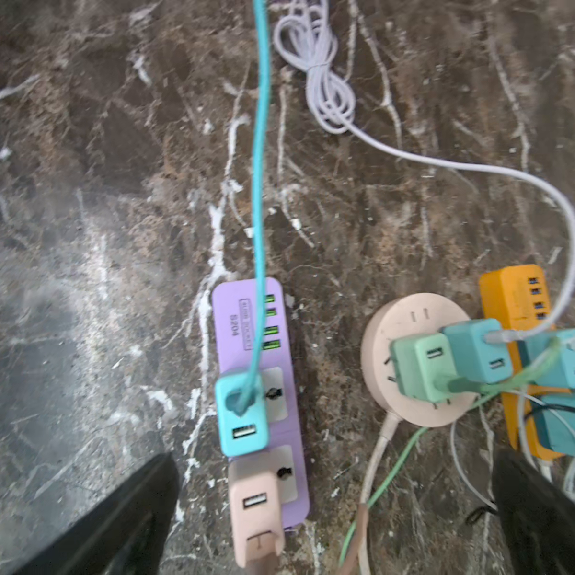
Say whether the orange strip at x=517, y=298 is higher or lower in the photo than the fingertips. Higher
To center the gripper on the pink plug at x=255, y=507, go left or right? Left
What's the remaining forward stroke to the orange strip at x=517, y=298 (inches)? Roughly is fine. 8 inches
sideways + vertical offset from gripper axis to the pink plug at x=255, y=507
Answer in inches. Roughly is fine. Left by 2 inches / down by 3 inches
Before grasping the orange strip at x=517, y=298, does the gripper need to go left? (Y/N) N
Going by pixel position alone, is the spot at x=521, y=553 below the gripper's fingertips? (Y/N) Y
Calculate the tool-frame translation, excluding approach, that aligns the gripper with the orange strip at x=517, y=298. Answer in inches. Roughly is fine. Right by 7 inches / down by 2 inches
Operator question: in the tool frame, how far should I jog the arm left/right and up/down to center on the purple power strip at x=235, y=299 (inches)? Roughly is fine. Left by 3 inches / down by 1 inch
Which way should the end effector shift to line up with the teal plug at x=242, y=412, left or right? Left
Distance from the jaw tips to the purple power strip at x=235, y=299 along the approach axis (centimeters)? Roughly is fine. 14 centimeters
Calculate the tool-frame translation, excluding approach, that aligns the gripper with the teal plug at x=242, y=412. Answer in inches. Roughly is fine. Left by 2 inches / down by 2 inches
